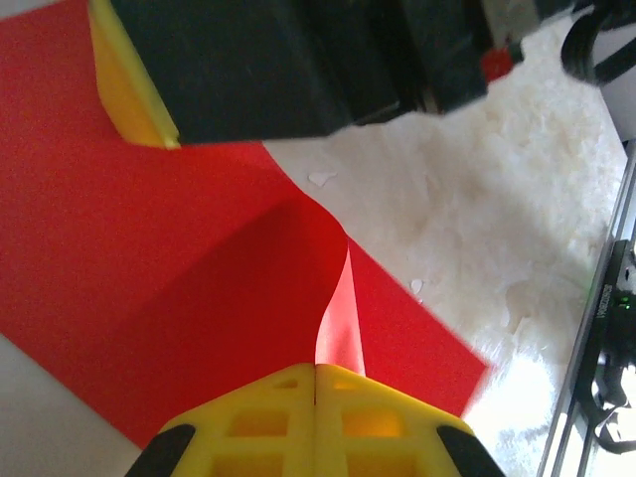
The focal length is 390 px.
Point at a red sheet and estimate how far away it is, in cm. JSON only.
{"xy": [169, 277], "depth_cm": 12.1}
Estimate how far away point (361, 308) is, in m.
0.168
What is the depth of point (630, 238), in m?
0.421
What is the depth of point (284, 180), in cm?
15.4
